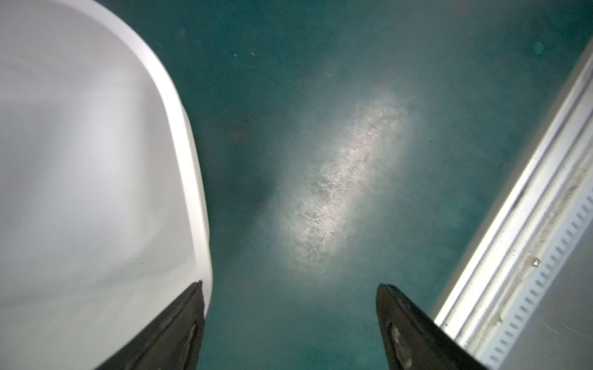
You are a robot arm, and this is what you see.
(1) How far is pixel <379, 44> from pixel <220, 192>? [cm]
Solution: 16.5
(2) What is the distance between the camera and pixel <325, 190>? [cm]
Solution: 17.5
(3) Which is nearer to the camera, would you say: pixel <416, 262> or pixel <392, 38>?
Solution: pixel <392, 38>
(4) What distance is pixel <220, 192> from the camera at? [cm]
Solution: 15.6
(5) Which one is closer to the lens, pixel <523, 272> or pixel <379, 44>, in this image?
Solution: pixel <379, 44>
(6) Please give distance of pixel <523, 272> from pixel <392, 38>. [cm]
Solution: 30.0
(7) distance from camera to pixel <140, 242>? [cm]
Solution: 14.7
